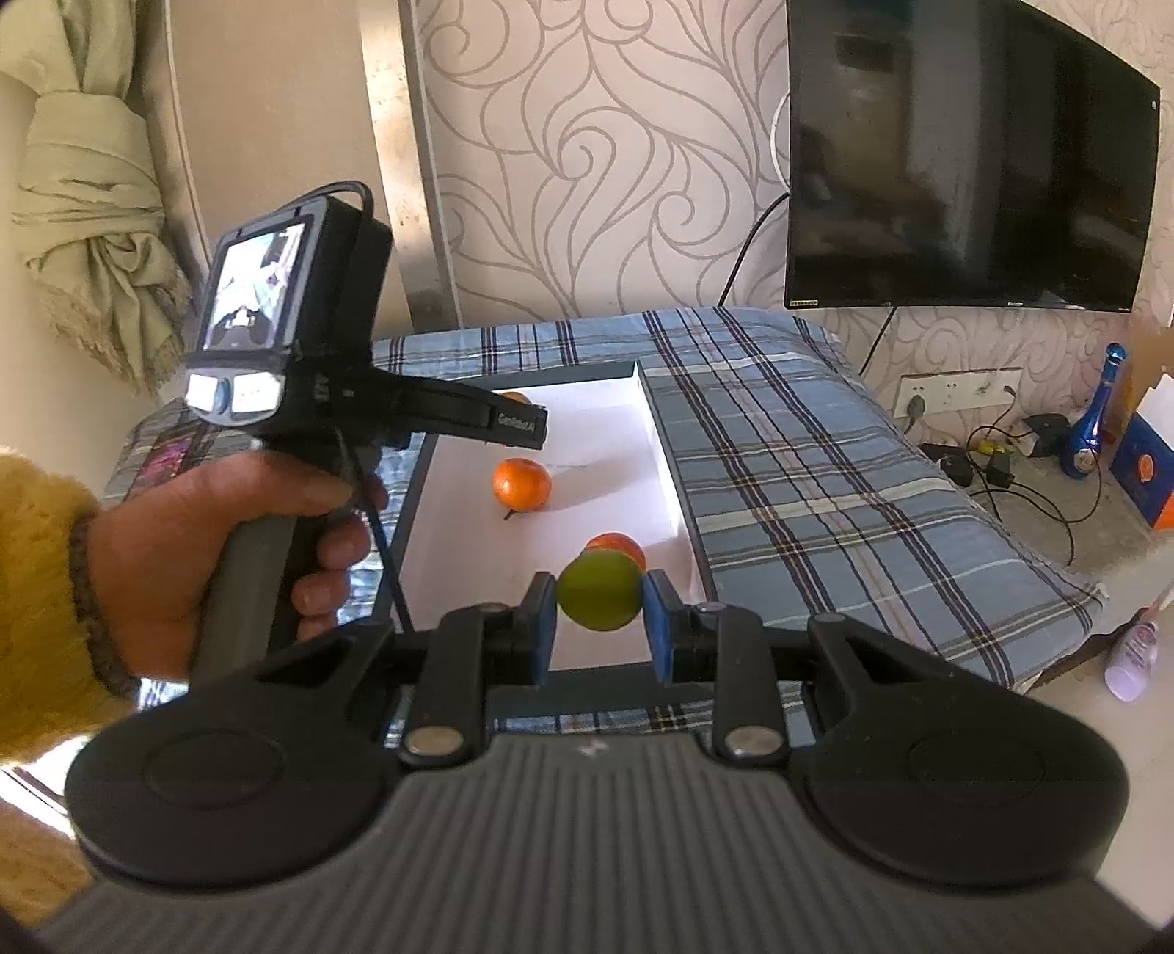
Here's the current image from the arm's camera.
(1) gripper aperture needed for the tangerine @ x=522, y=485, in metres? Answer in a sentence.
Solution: Side to side, the width of the tangerine @ x=522, y=485 is about 0.040 metres.
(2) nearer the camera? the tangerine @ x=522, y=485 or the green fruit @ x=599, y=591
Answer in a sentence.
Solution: Between the tangerine @ x=522, y=485 and the green fruit @ x=599, y=591, the one closer to the camera is the green fruit.
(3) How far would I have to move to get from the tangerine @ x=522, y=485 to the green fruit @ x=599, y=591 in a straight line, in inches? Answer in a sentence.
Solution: The Euclidean distance from the tangerine @ x=522, y=485 to the green fruit @ x=599, y=591 measures 8.7 inches.
